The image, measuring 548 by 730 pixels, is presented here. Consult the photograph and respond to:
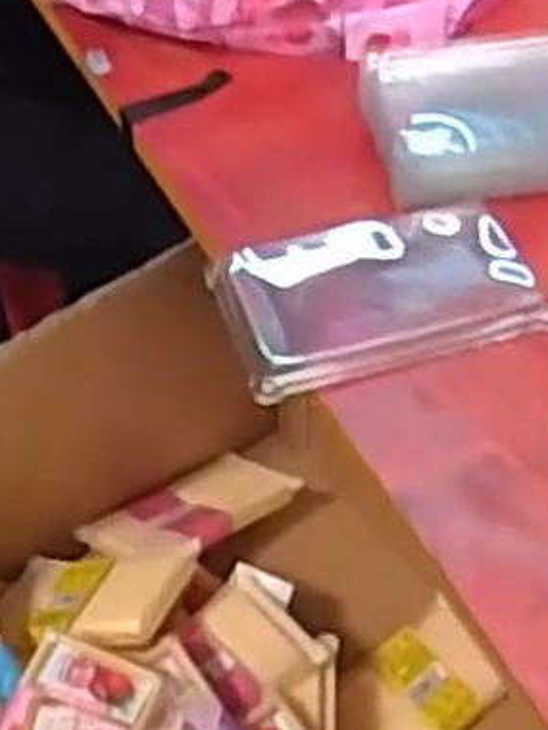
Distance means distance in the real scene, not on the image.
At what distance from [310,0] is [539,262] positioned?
0.19m

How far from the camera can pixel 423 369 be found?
54.1 cm

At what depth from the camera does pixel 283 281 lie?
582 mm

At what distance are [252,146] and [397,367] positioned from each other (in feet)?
0.53

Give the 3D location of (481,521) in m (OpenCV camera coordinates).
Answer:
(0.079, 0.059, 0.494)

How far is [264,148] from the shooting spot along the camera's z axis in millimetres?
636

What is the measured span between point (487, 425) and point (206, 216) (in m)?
0.17

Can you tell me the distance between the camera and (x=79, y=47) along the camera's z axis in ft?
2.28

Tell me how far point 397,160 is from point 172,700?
31.3cm

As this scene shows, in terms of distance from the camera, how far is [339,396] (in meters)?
0.52

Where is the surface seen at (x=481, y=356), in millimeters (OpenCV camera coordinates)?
(89, -4, 552)

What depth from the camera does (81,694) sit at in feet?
2.23

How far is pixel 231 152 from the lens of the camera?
634 millimetres

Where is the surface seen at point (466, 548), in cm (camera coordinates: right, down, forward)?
(7.2, 6.8, 48.5)

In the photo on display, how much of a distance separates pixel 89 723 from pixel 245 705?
4.00 inches

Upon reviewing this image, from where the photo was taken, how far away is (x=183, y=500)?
879 millimetres

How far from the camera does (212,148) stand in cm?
63.6
